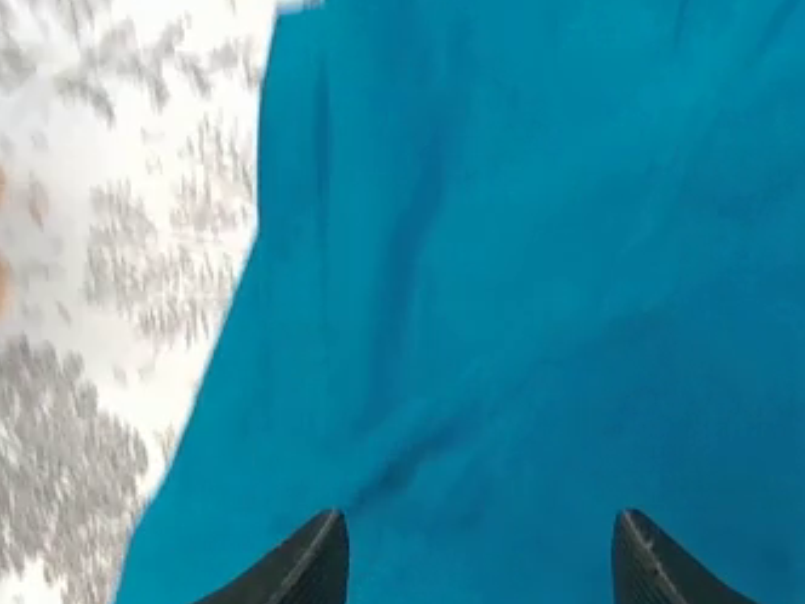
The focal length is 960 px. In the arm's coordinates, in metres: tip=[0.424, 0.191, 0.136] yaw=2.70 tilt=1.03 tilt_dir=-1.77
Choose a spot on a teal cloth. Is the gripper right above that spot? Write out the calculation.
Teal cloth: at (660, 117)
Spot straight below the gripper: (648, 526)
Gap right in the image ≈ 0.007 m
Gap up in the image ≈ 0.113 m
Image right, in the arm's axes = (cos(yaw), sin(yaw)) = (cos(2.70), sin(2.70)) = (-0.904, 0.427)
Image up, in the arm's axes = (-sin(yaw), cos(yaw)) = (-0.427, -0.904)
Move = gap right * image right + gap up * image up = 0.007 * (-0.904, 0.427) + 0.113 * (-0.427, -0.904) = (-0.055, -0.099) m
Target = tip + move = (0.424, 0.191) + (-0.055, -0.099) = (0.369, 0.092) m
Distance to move = sqrt((-0.055)^2 + (-0.099)^2) = 0.113 m
Lined up (within 0.02 m)? 0.113 >= 0.02, so no
